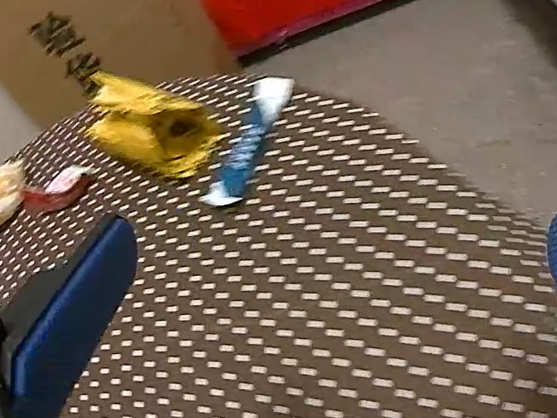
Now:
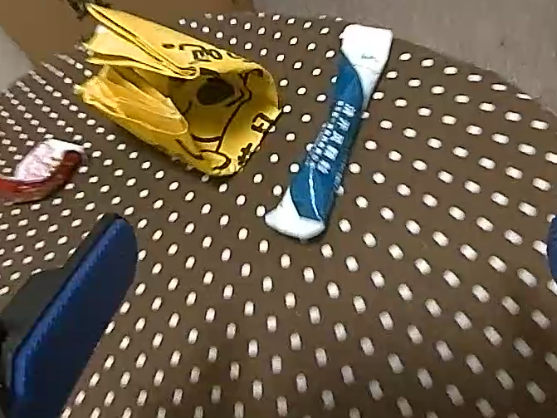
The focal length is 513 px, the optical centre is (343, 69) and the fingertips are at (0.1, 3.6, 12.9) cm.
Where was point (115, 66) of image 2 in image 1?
[116, 111]
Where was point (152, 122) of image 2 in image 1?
[143, 150]
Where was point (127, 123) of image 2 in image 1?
[125, 152]
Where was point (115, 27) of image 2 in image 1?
[114, 85]
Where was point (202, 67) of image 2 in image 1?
[166, 107]
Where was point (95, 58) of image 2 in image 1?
[100, 107]
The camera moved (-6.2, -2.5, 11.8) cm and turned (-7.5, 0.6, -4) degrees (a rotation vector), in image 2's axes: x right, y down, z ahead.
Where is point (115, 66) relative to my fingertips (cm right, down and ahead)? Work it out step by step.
In image 1: (116, 111)
Lens distortion: noticeable, but triangulation still works here
Corrected for the turn = (116, 111) rotated by (7.5, -0.6, 4) degrees = (110, 28)
Shift in y = 28 - 66 = -38 px
Pixels from centre = 28 - 69 = -41 px
Depth = (focal length × move down - pixels from centre × move ahead) / shift = (513 × (-2.5) - (-41) × 11.8) / (-38) = (-1282.5 - (-483.8)) / (-38) = -798.7 / (-38) = 21.0 cm
Right of the camera ≈ -10.0 cm
Down from the camera ≈ -0.1 cm
From the fingertips = (right, down, depth) - fingertips = (-10.0, -0.1, 21.0) - (0.1, 3.6, 12.9) = (-10.1, -3.7, 8.1) cm
If I closed now, would that point be between the fingertips? no
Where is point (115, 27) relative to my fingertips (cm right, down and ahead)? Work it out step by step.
In image 1: (114, 85)
Lens distortion: too large to triangulate
Depth ≈ 21.5 cm
Right of the camera ≈ -10.3 cm
Down from the camera ≈ -1.9 cm
From the fingertips = (right, down, depth) - fingertips = (-10.3, -1.9, 21.5) - (0.1, 3.6, 12.9) = (-10.4, -5.5, 8.6) cm
If I closed now, would that point be between the fingertips? no
